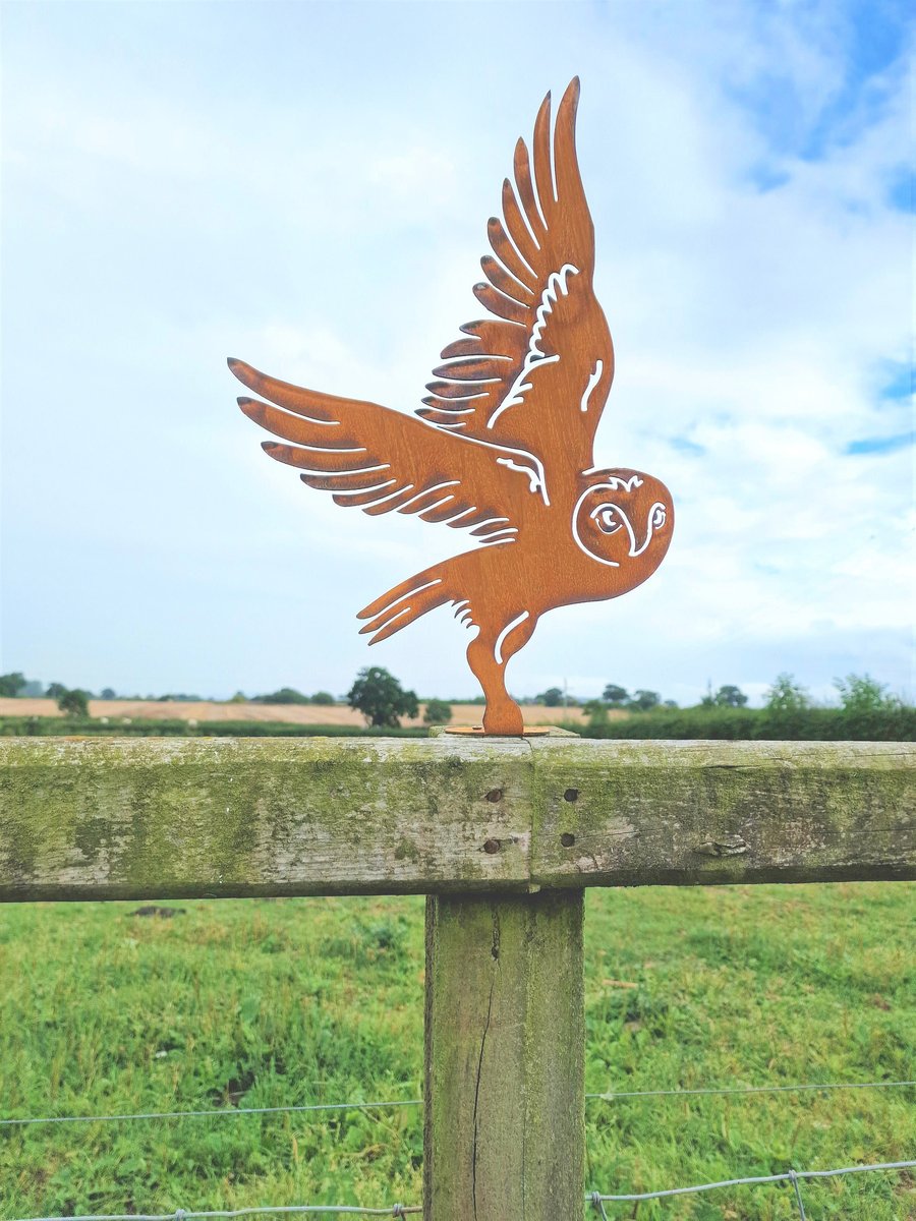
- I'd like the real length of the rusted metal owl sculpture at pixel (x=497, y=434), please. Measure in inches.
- 14.2 inches
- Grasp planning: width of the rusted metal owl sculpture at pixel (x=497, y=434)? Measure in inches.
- 9.8 inches
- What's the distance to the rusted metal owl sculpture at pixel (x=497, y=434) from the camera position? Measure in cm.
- 56.0 centimeters
